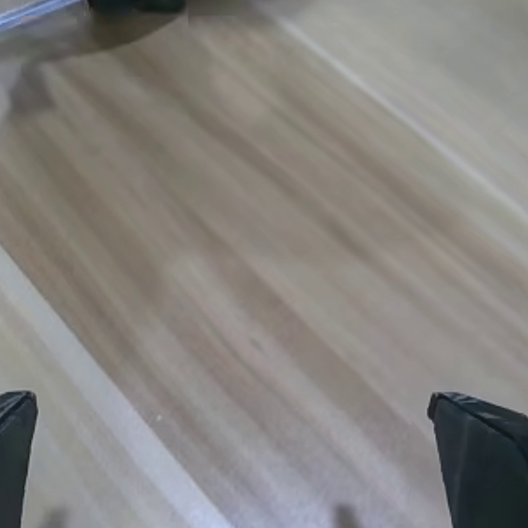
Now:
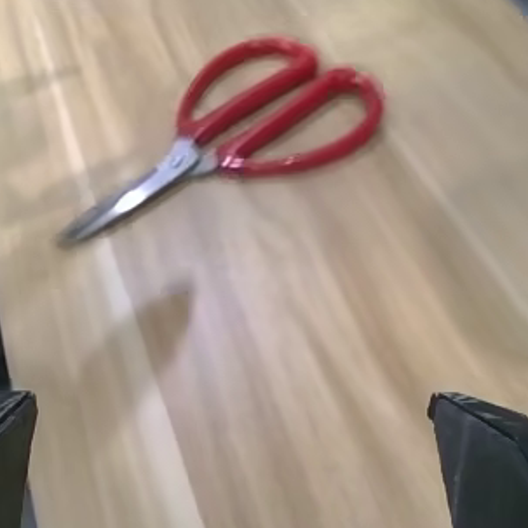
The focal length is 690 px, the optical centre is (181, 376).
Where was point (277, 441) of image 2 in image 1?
[40, 139]
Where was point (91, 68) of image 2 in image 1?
out of view
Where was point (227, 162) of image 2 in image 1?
out of view
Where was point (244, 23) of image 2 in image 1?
out of view
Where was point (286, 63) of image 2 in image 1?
out of view
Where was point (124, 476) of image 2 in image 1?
out of view
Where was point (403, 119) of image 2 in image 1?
out of view
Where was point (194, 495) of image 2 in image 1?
out of view
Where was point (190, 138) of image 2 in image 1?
out of view
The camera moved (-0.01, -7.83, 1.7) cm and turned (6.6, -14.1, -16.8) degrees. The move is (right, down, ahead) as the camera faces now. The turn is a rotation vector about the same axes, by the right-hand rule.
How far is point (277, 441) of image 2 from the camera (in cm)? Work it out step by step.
In image 1: (40, 139)
Lens distortion: small
Without the rotation = (40, 139) rotated by (-6.6, 14.1, 16.8) degrees = (271, 221)
Shift in y = 221 - 441 = -220 px
Pixels from centre = 221 - 376 = -155 px
Depth = (focal length * move down - pixels from centre * move ahead) / shift = (690 * (-7.83) - (-155) * 1.7) / (-220) = (-5402.7 - (-263.5)) / (-220) = -5139.2 / (-220) = 23.4 cm
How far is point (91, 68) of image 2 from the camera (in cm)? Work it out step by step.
In image 1: out of view, so can't triangulate
Estimated depth ~ 36.4 cm
